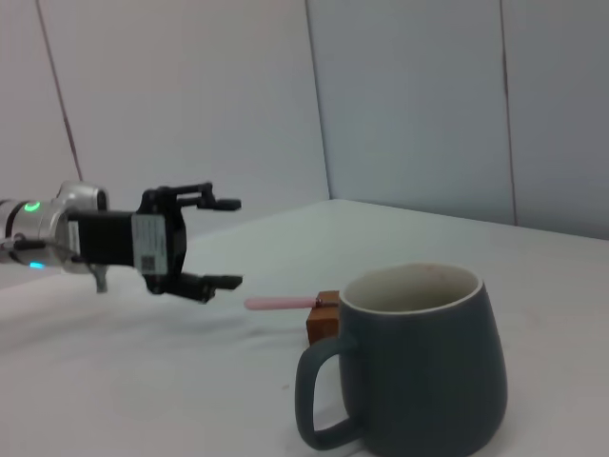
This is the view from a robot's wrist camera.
camera to point (x=314, y=108) distance pls
Report lengths in centimetres. No need to be exact. Say it as you would aloud. Answer: ninety-eight centimetres
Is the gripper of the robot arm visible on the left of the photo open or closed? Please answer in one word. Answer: Open
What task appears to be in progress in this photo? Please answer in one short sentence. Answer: A robot arm appears to be reaching towards a slender pink object that lies near a reddish-brown block.
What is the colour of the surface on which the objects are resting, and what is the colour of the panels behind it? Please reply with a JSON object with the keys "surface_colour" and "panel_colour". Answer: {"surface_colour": "white", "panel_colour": "light grey"}
